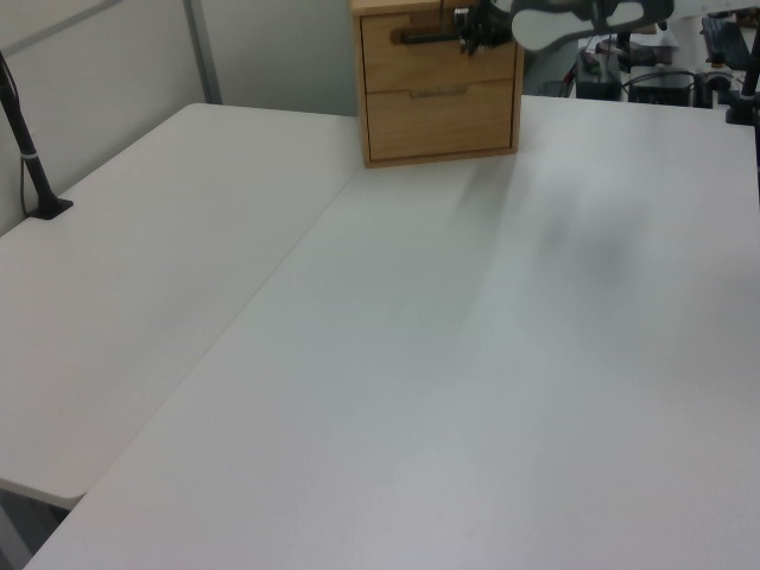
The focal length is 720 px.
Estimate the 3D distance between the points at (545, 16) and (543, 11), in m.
0.008
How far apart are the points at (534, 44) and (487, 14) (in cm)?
18.9
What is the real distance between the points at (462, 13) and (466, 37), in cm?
5.9
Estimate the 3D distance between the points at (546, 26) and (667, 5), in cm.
17.6
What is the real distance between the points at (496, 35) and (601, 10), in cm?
37.7
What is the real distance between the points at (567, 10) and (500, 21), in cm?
23.8
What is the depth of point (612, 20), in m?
1.021
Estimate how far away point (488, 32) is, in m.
1.333
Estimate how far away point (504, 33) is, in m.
1.350
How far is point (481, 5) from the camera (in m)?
1.264
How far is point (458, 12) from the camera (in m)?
1.315
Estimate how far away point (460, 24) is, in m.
1.331
